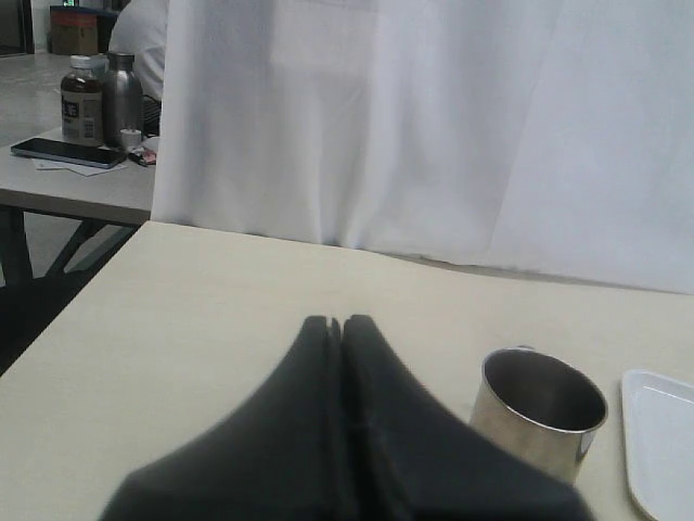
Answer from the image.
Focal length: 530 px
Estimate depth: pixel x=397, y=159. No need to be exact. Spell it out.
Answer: Sixty-three centimetres
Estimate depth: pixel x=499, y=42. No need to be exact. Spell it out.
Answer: Fifty-nine centimetres
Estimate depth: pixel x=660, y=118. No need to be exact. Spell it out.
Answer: Sixty-three centimetres
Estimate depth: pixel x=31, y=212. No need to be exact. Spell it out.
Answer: Sixty-nine centimetres
